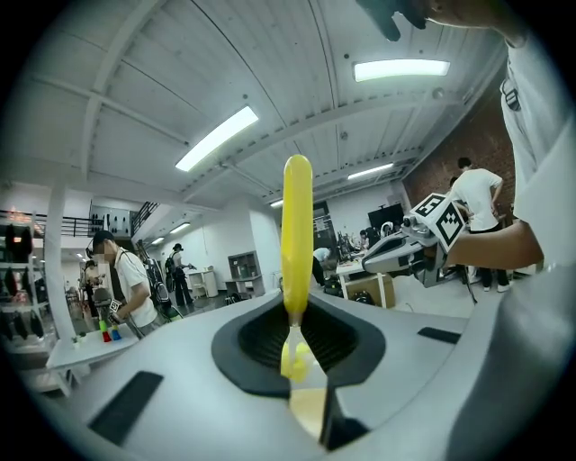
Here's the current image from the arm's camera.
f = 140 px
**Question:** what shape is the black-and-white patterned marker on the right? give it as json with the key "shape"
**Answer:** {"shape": "square"}

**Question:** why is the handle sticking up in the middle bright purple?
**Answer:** it's yellow, not purple

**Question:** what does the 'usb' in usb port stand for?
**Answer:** universal serial bus

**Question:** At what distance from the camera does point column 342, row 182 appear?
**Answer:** Point column 342, row 182 sits 4.06 m from the camera.

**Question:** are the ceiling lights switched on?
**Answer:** yes, the ceiling lights are on.

